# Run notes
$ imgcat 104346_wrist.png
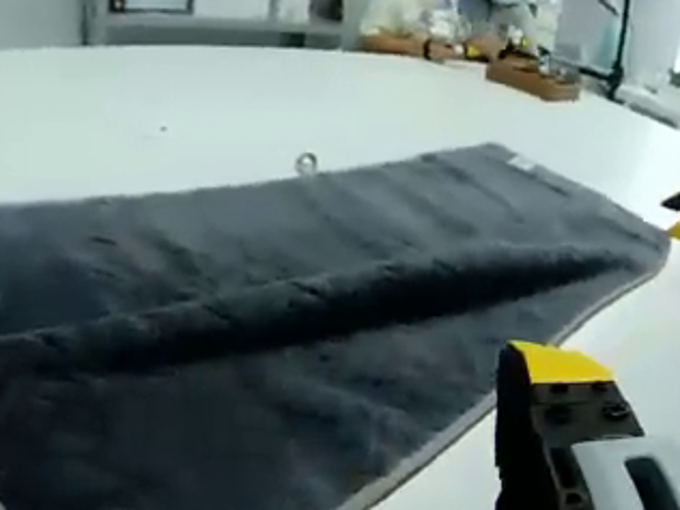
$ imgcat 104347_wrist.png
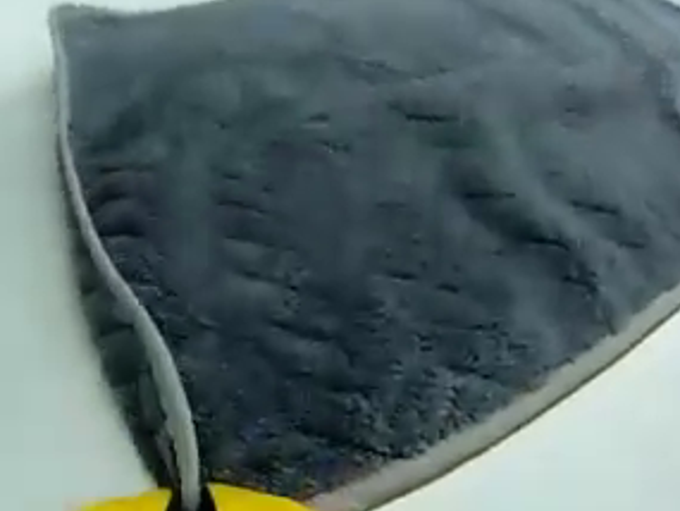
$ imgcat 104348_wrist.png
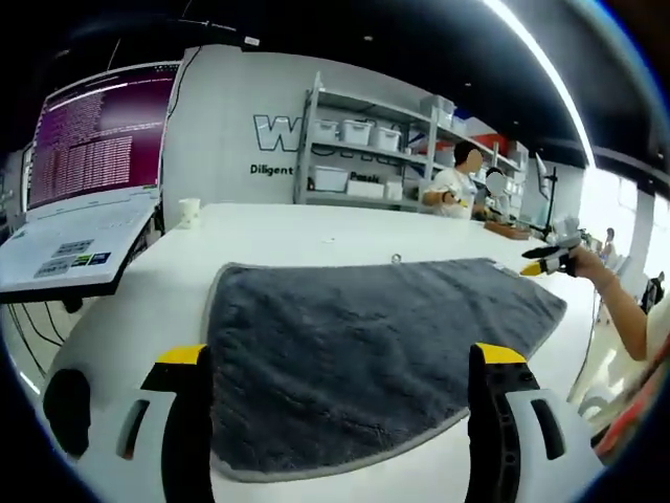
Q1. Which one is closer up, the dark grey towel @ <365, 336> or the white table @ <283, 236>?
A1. dark grey towel

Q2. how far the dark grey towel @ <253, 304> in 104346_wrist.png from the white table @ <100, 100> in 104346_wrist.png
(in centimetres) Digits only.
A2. 47.9

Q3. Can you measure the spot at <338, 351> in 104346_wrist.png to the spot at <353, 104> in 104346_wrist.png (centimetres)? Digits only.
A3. 58.2

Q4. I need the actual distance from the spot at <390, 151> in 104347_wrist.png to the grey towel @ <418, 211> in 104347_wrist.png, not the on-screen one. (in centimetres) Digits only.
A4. 3.3

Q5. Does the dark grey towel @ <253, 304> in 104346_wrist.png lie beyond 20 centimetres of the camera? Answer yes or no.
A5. Yes.

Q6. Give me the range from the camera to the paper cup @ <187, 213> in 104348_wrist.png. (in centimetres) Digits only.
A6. 53.4

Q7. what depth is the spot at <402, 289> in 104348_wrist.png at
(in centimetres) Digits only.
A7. 35.6

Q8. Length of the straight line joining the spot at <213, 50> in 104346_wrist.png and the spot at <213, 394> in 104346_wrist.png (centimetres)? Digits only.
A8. 98.6

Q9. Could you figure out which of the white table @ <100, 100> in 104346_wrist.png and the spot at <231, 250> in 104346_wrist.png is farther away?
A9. white table @ <100, 100> in 104346_wrist.png

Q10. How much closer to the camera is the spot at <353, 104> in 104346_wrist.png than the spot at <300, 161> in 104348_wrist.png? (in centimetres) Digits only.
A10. 174.2

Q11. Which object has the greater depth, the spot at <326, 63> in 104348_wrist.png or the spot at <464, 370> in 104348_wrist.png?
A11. spot at <326, 63> in 104348_wrist.png

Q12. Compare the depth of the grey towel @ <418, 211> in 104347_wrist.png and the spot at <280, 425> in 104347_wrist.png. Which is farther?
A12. grey towel @ <418, 211> in 104347_wrist.png

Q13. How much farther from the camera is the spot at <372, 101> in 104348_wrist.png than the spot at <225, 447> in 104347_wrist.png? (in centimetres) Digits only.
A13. 191.2

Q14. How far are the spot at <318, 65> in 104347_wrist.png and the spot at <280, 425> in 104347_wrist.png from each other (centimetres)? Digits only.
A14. 18.4

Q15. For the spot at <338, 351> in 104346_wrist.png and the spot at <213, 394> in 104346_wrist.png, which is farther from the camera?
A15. spot at <338, 351> in 104346_wrist.png

